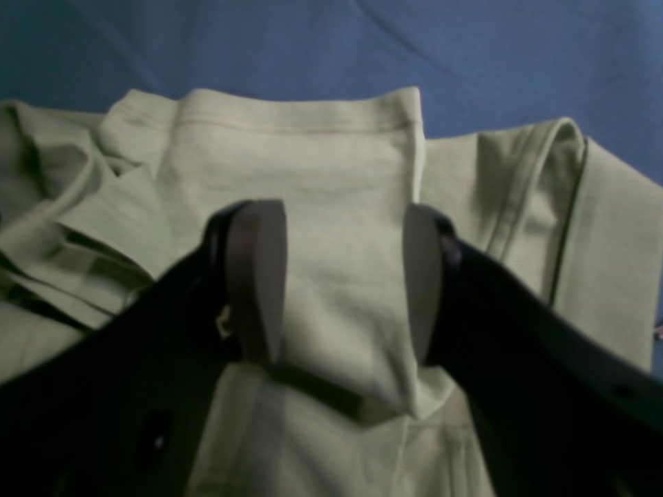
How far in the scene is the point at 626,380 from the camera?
52 millimetres

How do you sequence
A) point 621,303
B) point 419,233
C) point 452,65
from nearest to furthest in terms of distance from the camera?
1. point 419,233
2. point 621,303
3. point 452,65

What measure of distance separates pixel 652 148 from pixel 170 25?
0.950 feet

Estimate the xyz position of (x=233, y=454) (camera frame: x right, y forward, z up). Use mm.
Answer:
(-45, 177, -96)

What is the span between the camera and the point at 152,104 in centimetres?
22.1

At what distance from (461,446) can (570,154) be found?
0.137m

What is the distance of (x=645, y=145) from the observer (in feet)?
0.613

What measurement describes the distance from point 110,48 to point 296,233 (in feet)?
0.620

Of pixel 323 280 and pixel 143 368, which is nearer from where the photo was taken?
pixel 143 368

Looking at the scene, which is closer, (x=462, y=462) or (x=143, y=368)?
(x=143, y=368)

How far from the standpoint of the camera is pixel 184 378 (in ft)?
0.244

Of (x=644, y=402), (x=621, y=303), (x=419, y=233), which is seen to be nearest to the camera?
(x=644, y=402)

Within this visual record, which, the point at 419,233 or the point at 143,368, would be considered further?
the point at 419,233

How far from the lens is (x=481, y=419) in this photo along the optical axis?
0.078m

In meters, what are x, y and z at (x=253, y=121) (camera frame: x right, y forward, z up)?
(-0.043, 0.211, 0.071)

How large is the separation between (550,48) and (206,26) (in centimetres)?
20.6

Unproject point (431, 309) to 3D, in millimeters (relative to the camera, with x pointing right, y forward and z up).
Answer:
(23, 85, -14)

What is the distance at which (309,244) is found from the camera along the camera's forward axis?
184 mm

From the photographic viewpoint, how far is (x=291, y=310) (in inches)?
6.75

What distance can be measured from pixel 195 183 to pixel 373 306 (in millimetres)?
114

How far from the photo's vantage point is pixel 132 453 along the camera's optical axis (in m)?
0.061

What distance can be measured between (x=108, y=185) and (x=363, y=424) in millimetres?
166

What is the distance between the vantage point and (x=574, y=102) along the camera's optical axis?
196mm
